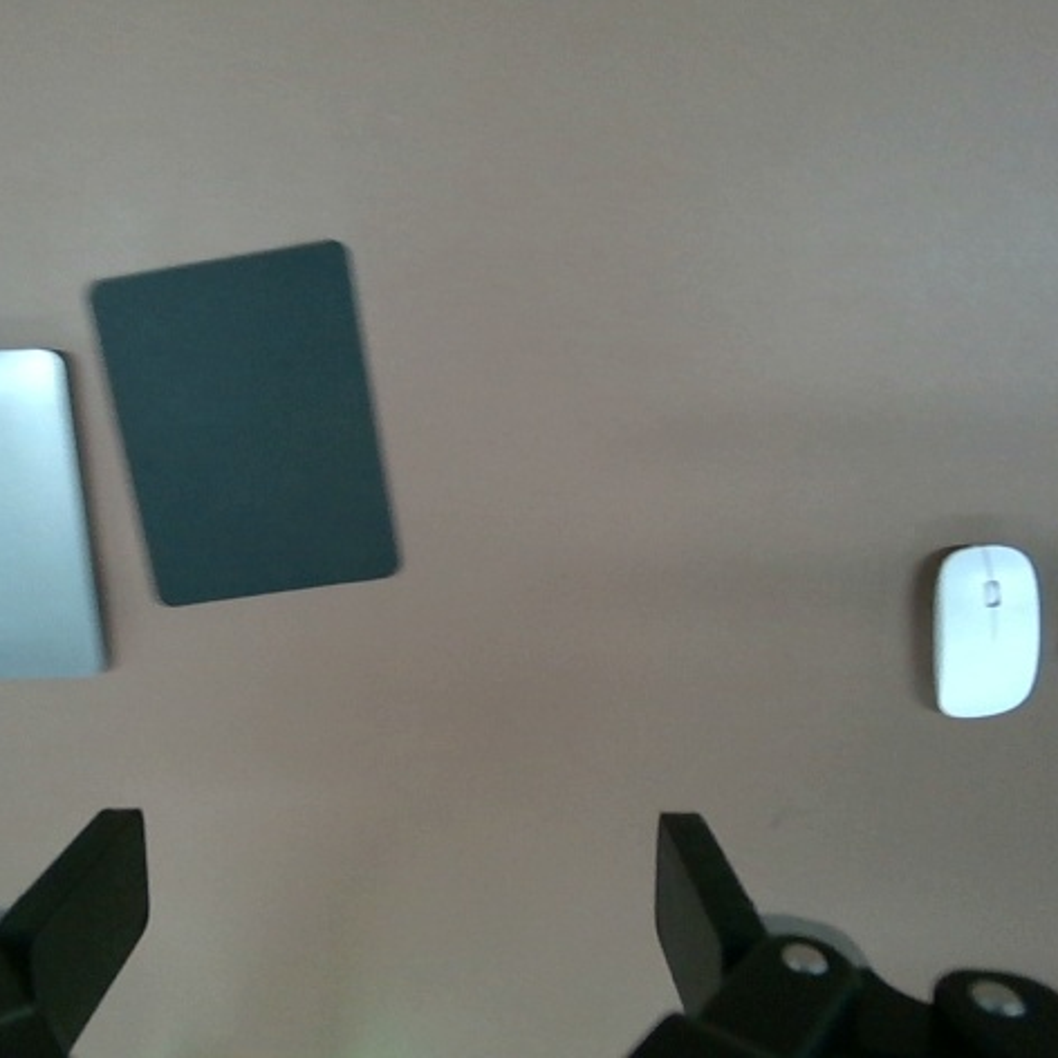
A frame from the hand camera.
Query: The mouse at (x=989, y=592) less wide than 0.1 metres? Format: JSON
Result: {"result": true}
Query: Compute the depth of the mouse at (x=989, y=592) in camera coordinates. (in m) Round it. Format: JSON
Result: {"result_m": 0.52}
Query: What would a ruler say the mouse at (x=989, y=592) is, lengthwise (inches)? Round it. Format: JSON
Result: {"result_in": 4}
